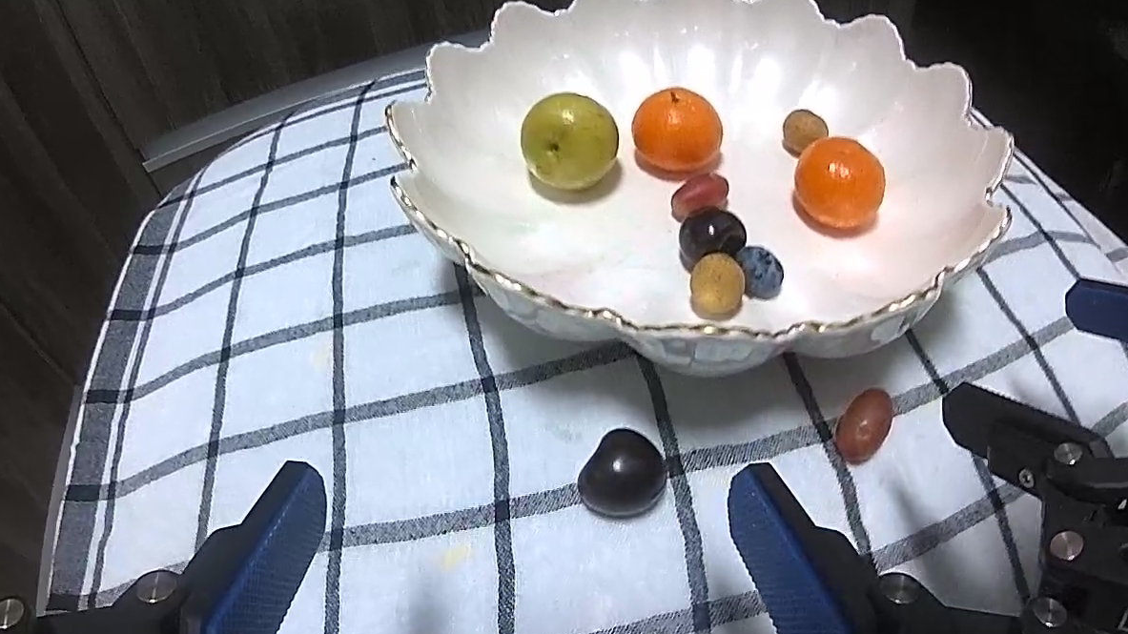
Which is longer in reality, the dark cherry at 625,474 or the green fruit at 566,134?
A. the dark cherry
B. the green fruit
B
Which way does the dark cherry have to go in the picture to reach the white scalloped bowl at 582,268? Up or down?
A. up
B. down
A
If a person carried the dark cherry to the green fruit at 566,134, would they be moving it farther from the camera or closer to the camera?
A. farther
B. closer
A
